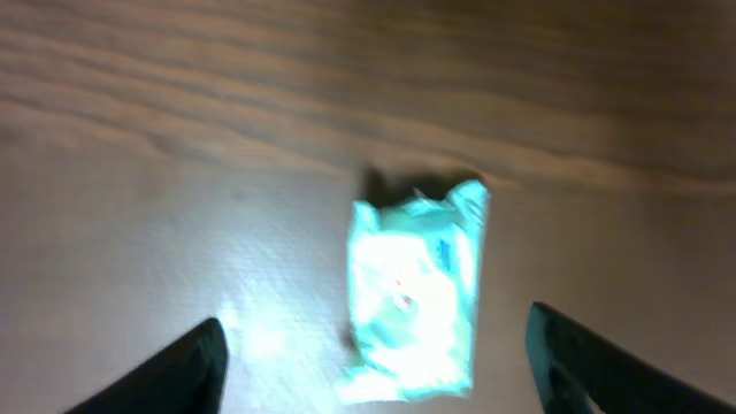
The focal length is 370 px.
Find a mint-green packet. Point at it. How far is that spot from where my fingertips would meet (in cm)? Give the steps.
Where the fingertips would meet: pixel (363, 342), depth ≈ 9.5 cm
Mint-green packet: pixel (415, 240), depth ≈ 18.8 cm
Forward = object depth − fingertip depth = 18.8 − 9.5 = 9.3 cm
Right of the fingertips ≈ 2.6 cm
Down from the fingertips ≈ -1.7 cm
Distance = √(forward² + right² + down²) = √(9.3² + 2.6² + (-1.7)²) = 9.8 cm
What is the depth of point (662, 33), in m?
0.21
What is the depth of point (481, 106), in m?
0.21
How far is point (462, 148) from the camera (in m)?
0.21
